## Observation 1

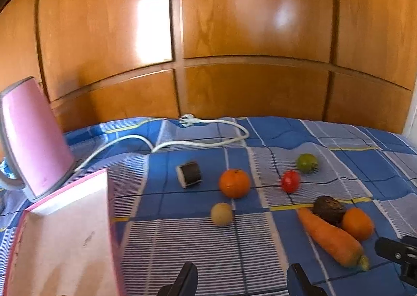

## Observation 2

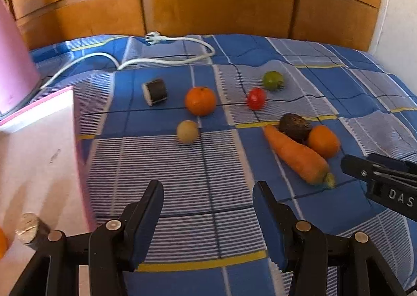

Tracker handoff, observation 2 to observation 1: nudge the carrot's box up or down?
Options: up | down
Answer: down
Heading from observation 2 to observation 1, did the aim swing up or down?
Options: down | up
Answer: up
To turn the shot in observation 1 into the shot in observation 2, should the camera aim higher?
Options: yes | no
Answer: no
